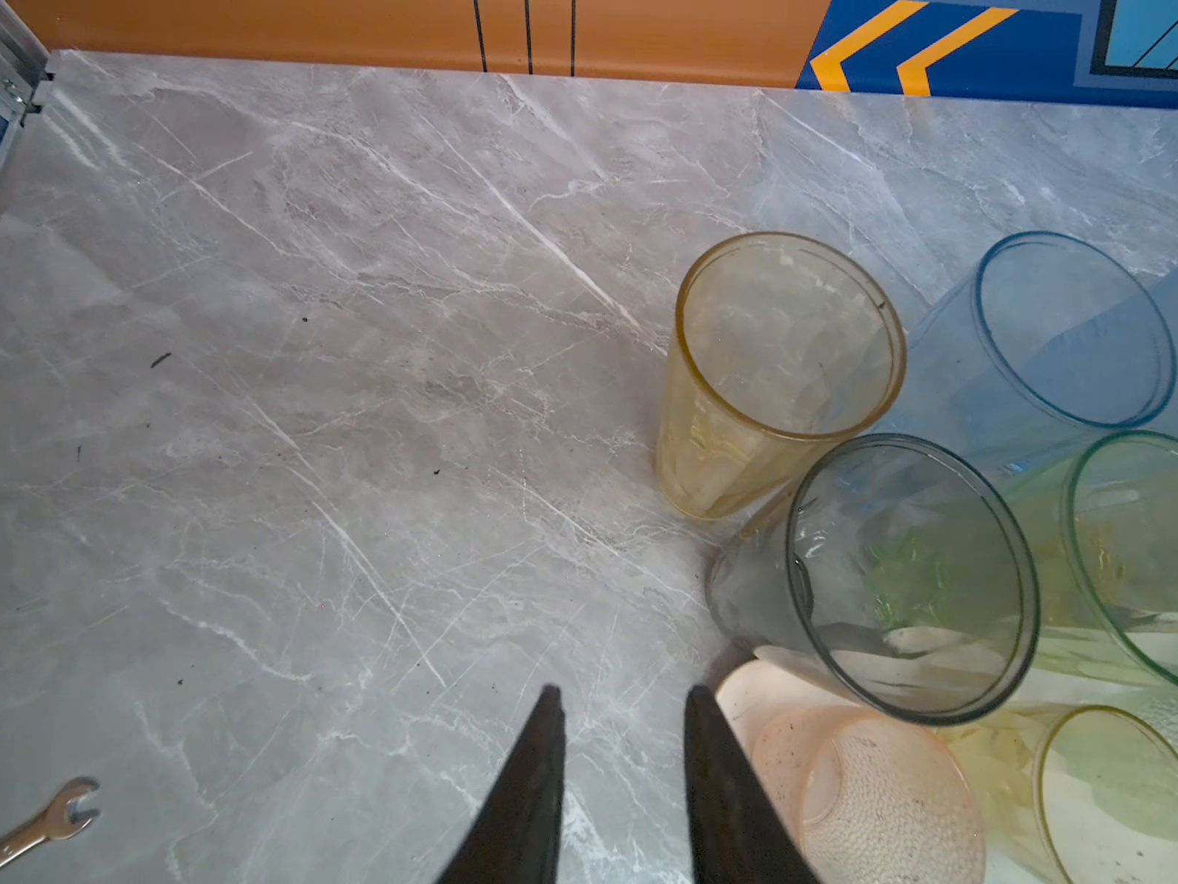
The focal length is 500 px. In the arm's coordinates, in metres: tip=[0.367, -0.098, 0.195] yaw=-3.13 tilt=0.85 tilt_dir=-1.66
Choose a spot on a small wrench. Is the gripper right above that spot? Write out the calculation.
Small wrench: at (57, 823)
Going straight down, the gripper lands at: (580, 671)
Error right in the picture ≈ -0.229 m
Error up in the picture ≈ -0.055 m
Picture right, in the arm's axes = (cos(yaw), sin(yaw)) = (cos(-3.13), sin(-3.13)) = (-1.000, -0.012)
Picture up, in the arm's axes = (-sin(yaw), cos(yaw)) = (0.012, -1.000)
Move = error right · picture right + error up · picture up = -0.229 · (-1.000, -0.012) + (-0.055) · (0.012, -1.000) = (0.228, 0.058) m
Goal = tip + move = (0.367, -0.098) + (0.228, 0.058) = (0.595, -0.040) m
Distance to move = √(0.228² + 0.058²) = 0.235 m
Lined up (within 0.02 m)? 0.235 ≥ 0.02, so no
